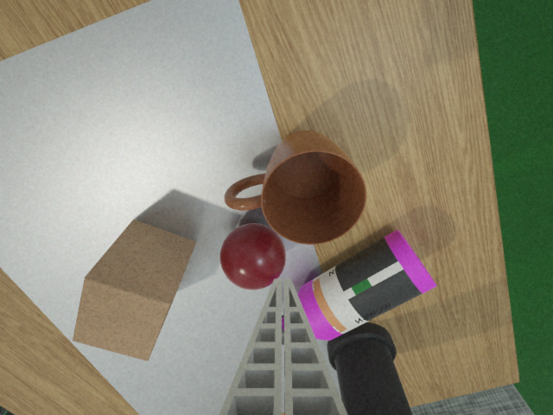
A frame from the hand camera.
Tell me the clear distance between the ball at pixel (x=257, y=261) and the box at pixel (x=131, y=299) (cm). 3.3
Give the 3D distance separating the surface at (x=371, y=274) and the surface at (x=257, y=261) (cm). 11.2
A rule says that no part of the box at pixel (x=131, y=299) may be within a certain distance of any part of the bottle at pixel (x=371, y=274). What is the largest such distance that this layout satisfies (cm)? 11.6
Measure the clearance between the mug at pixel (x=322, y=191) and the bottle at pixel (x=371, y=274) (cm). 7.0
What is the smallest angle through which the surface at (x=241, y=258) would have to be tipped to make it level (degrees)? 37
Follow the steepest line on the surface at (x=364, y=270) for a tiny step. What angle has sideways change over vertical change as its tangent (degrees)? 23
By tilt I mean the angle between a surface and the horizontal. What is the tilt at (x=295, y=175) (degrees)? 0
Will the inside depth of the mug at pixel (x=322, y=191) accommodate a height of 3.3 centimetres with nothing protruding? Yep
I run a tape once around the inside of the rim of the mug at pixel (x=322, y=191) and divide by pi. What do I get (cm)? 7.6
